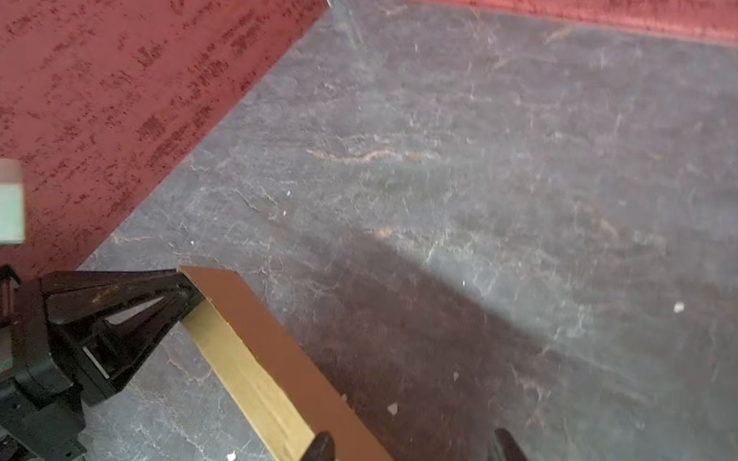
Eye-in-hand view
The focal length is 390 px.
Work out how far the spot at x=663, y=217 is from the camera's viewpoint. Report lengths in cm. Say it as you would aloud. Answer: thirty-two centimetres
Straight-line distance, the spot at x=550, y=82 to the spot at x=697, y=218 in cm? Say it as you would aloud. Answer: twenty-one centimetres
Any idea how far the spot at x=173, y=358 is from the spot at x=161, y=76 in cm? Say it as you would aloud. Answer: forty-two centimetres
Taking 120 centimetres as the threshold, is the spot at x=284, y=33 beyond it from the camera? Reply YES or NO. Answer: NO
Can you tell how far the spot at x=697, y=218 is from the camera in cm? Say it as you would aloud. Answer: thirty centimetres
how far away is the spot at x=550, y=82 from the camera in this shot
Report lengths in cm. Say it as you would aloud. Answer: forty-four centimetres
